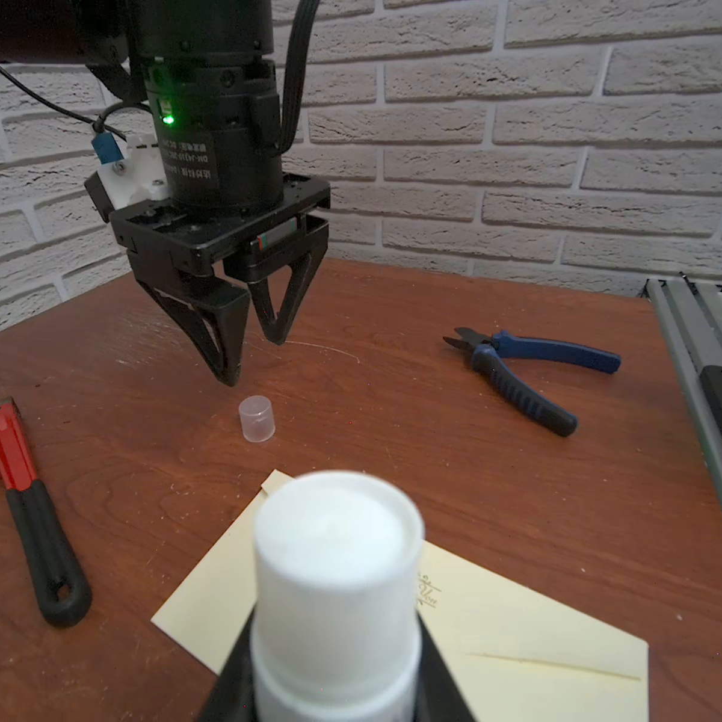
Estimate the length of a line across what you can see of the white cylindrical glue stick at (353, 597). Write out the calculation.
Physical span: about 2.3 cm
Opposite edges: (258, 595), (415, 599)
Apparent span = sqrt((415 - 258)^2 + (599 - 595)^2) = 157 px
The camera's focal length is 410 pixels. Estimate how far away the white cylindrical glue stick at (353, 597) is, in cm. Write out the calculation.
Distance from the camera = focal length * physical span / apparent span = 410 * 2.3 / 157 = 6.0 cm
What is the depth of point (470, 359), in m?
0.401
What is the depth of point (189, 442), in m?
0.326
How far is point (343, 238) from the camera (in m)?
0.685
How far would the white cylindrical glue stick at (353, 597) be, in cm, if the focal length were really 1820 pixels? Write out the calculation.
Distance from the camera = focal length * physical span / apparent span = 1820 * 2.3 / 157 = 26.7 cm
